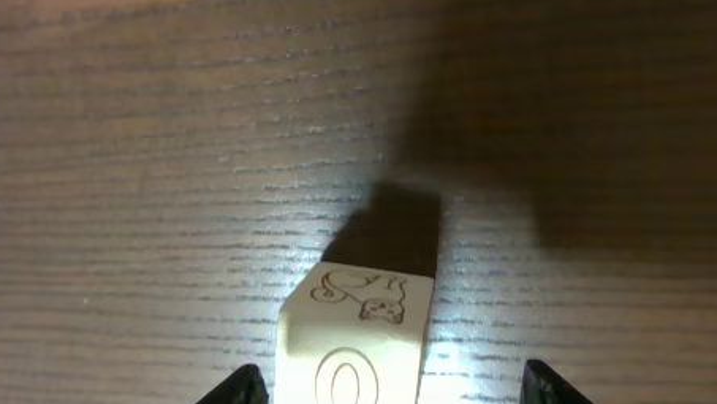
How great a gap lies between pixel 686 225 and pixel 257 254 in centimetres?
10.3

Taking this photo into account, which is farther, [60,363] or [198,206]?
[60,363]

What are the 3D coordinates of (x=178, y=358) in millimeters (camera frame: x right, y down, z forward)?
(-52, 45, 149)

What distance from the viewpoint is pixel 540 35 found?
10.9 centimetres

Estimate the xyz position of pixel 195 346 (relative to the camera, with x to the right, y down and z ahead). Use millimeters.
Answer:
(-46, 41, 147)

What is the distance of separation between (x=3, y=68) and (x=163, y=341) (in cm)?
8.4

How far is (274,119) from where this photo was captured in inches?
4.95

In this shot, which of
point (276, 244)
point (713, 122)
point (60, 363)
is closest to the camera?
point (713, 122)

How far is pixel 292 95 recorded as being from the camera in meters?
0.12

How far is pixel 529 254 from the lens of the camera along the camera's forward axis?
12.0 centimetres

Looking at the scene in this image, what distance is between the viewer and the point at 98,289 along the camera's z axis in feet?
0.49

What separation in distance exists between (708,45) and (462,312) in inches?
3.13

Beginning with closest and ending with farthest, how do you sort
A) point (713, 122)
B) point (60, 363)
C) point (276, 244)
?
point (713, 122) < point (276, 244) < point (60, 363)

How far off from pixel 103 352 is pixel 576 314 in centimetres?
13.4

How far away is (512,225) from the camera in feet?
0.39

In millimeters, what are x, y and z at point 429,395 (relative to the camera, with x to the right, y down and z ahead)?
(19, 52, 135)

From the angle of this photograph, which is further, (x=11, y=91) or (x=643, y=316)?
(x=11, y=91)

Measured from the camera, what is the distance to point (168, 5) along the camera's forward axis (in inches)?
4.91

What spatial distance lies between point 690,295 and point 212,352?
0.12m

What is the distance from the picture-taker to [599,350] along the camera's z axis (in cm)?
12.2

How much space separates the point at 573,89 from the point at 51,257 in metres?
0.15

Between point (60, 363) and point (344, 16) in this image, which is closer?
point (344, 16)

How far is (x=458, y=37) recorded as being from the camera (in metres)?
0.11
